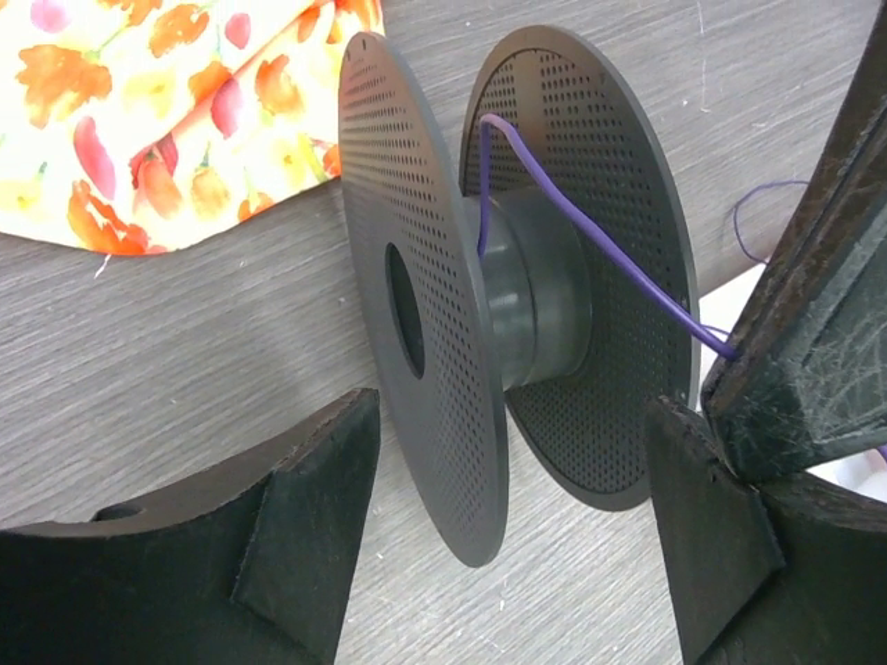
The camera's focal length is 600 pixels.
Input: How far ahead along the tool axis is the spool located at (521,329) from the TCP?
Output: The spool located at (521,329) is 58 millimetres ahead.
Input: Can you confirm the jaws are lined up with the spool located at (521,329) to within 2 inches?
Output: yes
